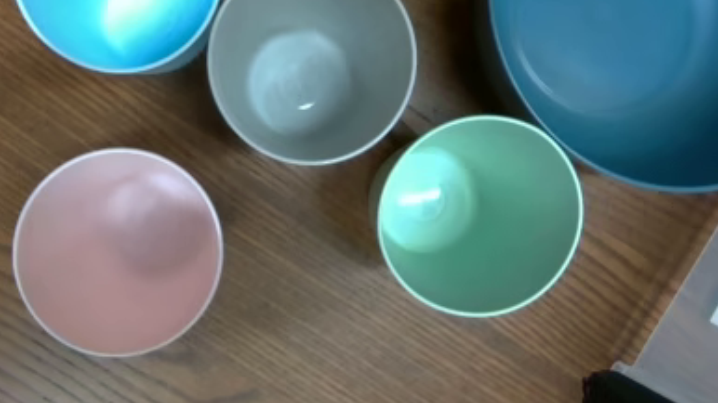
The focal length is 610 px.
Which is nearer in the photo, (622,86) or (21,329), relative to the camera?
(21,329)

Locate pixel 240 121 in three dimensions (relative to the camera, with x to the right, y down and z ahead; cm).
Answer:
(-4.8, -3.2, 24.1)

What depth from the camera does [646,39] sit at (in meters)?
0.32

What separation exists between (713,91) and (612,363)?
0.15 m

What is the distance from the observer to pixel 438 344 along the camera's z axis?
1.056 feet

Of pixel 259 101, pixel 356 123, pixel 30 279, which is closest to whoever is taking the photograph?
pixel 30 279

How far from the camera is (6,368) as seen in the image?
28.9 cm

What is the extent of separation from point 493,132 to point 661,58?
0.443 feet

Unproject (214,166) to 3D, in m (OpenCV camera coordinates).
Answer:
(-0.073, -0.018, 0.297)

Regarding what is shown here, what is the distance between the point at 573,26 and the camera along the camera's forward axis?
1.043 ft

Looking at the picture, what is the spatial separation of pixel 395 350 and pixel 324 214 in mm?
80

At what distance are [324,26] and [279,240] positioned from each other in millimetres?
108

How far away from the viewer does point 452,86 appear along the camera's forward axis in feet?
1.03

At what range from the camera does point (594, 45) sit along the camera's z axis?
32.0 centimetres

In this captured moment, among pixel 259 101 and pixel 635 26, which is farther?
pixel 635 26

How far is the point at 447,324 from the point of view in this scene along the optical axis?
12.67 inches

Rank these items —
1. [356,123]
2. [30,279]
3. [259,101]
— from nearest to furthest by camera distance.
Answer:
[30,279], [356,123], [259,101]

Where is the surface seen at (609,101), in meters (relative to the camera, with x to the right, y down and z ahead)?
(0.127, -0.052, 0.324)

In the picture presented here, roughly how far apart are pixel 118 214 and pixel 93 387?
0.09m

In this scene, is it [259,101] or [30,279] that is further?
[259,101]

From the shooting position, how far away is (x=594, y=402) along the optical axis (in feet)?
0.32

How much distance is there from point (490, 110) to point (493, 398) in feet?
0.49

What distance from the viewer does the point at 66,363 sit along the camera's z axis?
0.964 ft
